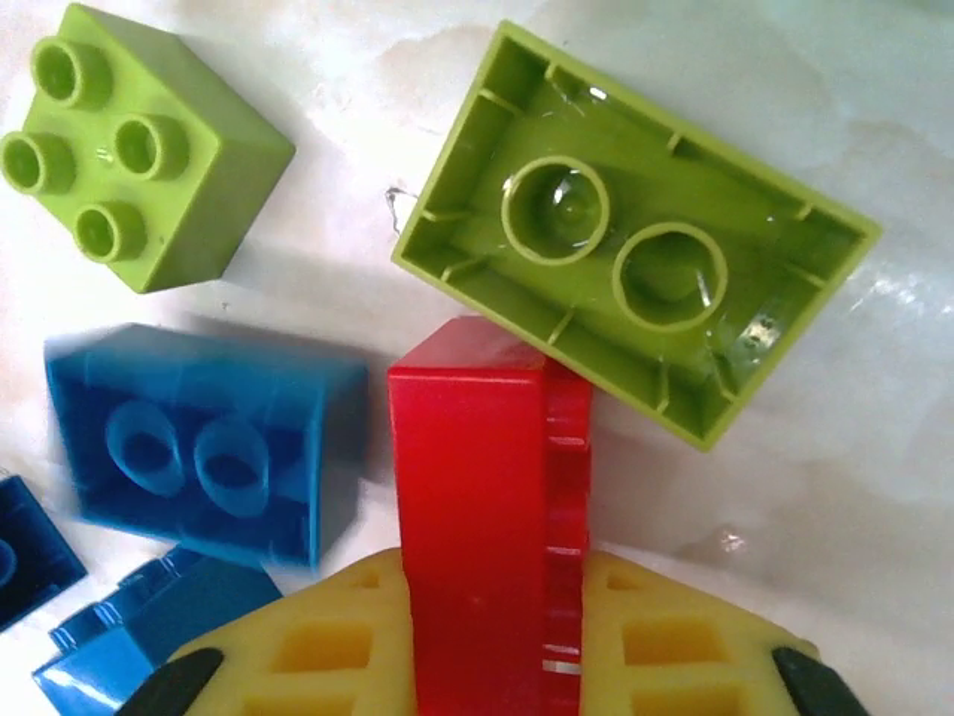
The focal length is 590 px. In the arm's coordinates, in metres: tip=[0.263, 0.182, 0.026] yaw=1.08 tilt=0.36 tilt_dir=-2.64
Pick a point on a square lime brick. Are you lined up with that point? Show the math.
Square lime brick: pixel (143, 148)
Spot straight below the gripper: (481, 586)
Gap right in the image: about -0.054 m
Gap up in the image: about 0.067 m
Image right, in the arm's axes = (cos(yaw), sin(yaw)) = (cos(1.08), sin(1.08)) = (0.471, 0.882)
Image up, in the arm's axes = (-sin(yaw), cos(yaw)) = (-0.882, 0.471)
Move = gap right * image right + gap up * image up = -0.054 * (0.471, 0.882) + 0.067 * (-0.882, 0.471) = (-0.085, -0.016) m
Target = tip + move = (0.263, 0.182) + (-0.085, -0.016) = (0.178, 0.166) m
Distance to move = sqrt((-0.085)^2 + (-0.016)^2) = 0.086 m
Lined up (within 0.02 m)? 0.086 >= 0.02, so no
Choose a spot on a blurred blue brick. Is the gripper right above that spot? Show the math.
Blurred blue brick: pixel (203, 464)
Spot straight below the gripper: (481, 586)
Gap right in the image: about -0.047 m
Gap up in the image: about 0.017 m
Image right, in the arm's axes = (cos(yaw), sin(yaw)) = (cos(1.08), sin(1.08)) = (0.471, 0.882)
Image up, in the arm's axes = (-sin(yaw), cos(yaw)) = (-0.882, 0.471)
Move = gap right * image right + gap up * image up = -0.047 * (0.471, 0.882) + 0.017 * (-0.882, 0.471) = (-0.037, -0.033) m
Target = tip + move = (0.263, 0.182) + (-0.037, -0.033) = (0.226, 0.149) m
Distance to move = sqrt((-0.037)^2 + (-0.033)^2) = 0.050 m
Lined up (within 0.02 m)? 0.050 >= 0.02, so no
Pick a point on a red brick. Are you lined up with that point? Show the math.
Red brick: pixel (483, 464)
Spot straight below the gripper: (481, 586)
Gap right in the image: about 0.004 m
Gap up in the image: about 0.028 m
Image right, in the arm's axes = (cos(yaw), sin(yaw)) = (cos(1.08), sin(1.08)) = (0.471, 0.882)
Image up, in the arm's axes = (-sin(yaw), cos(yaw)) = (-0.882, 0.471)
Move = gap right * image right + gap up * image up = 0.004 * (0.471, 0.882) + 0.028 * (-0.882, 0.471) = (-0.023, 0.017) m
Target = tip + move = (0.263, 0.182) + (-0.023, 0.017) = (0.240, 0.199) m
Distance to move = sqrt((-0.023)^2 + 0.017^2) = 0.029 m
Lined up (within 0.02 m)? 0.029 >= 0.02, so no
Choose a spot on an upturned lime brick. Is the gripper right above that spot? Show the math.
Upturned lime brick: pixel (634, 276)
Spot straight below the gripper: (481, 586)
Gap right in the image: about 0.020 m
Gap up in the image: about 0.048 m
Image right, in the arm's axes = (cos(yaw), sin(yaw)) = (cos(1.08), sin(1.08)) = (0.471, 0.882)
Image up, in the arm's axes = (-sin(yaw), cos(yaw)) = (-0.882, 0.471)
Move = gap right * image right + gap up * image up = 0.020 * (0.471, 0.882) + 0.048 * (-0.882, 0.471) = (-0.033, 0.040) m
Target = tip + move = (0.263, 0.182) + (-0.033, 0.040) = (0.230, 0.222) m
Distance to move = sqrt((-0.033)^2 + 0.040^2) = 0.052 m
Lined up (within 0.02 m)? 0.052 >= 0.02, so no
